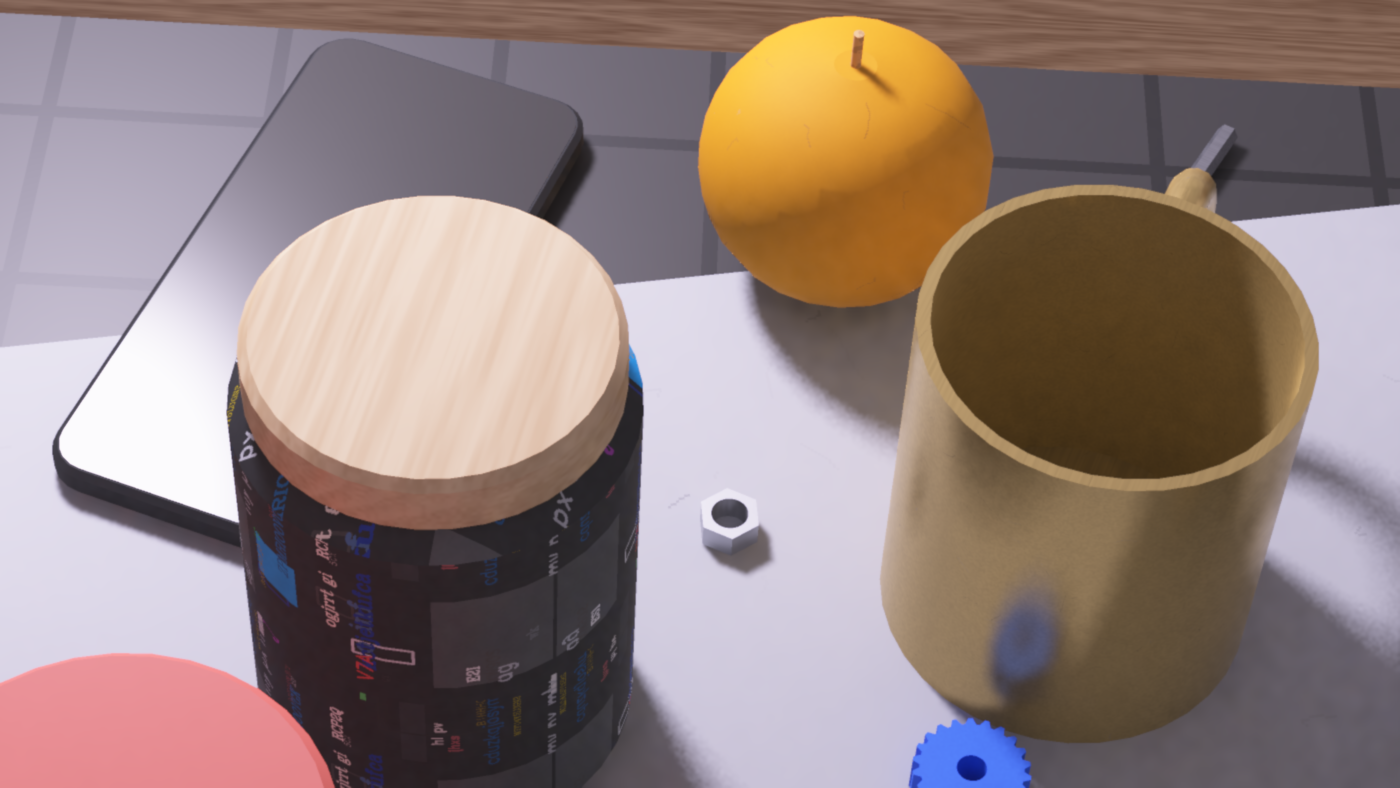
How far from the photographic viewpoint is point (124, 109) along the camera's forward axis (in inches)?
32.87

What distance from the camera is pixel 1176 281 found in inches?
28.22

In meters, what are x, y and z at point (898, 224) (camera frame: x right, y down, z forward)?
(0.046, -0.040, 0.758)

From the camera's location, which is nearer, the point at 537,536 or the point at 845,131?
the point at 537,536

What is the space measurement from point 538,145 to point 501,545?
222 millimetres

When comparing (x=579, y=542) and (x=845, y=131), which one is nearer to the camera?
(x=579, y=542)

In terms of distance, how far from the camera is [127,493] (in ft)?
2.45

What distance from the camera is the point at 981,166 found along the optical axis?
771 millimetres

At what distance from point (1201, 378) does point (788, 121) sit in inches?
4.46

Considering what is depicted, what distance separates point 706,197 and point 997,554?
0.14 meters

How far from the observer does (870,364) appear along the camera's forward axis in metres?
0.79

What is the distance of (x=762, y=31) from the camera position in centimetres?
208.5

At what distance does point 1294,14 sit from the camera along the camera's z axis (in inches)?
83.29

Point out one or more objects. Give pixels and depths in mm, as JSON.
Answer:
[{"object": "nut", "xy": [732, 508], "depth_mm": 755}]

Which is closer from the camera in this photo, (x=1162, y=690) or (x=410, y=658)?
(x=410, y=658)

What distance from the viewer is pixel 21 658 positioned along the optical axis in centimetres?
72.4

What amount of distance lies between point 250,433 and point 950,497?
0.490 ft

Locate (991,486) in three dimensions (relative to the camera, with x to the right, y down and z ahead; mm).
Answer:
(60, 19, 665)
